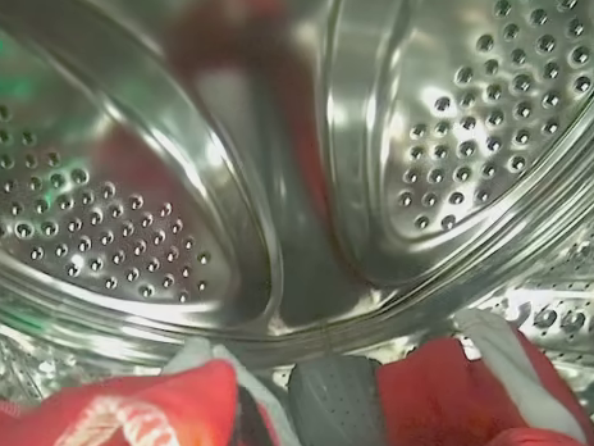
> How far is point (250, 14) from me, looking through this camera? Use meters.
0.356 m
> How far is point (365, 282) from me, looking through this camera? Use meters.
0.401 m
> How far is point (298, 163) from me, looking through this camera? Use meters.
0.387 m
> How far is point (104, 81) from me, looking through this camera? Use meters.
0.366 m
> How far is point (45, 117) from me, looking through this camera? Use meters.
0.366 m
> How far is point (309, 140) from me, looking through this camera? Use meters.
0.382 m
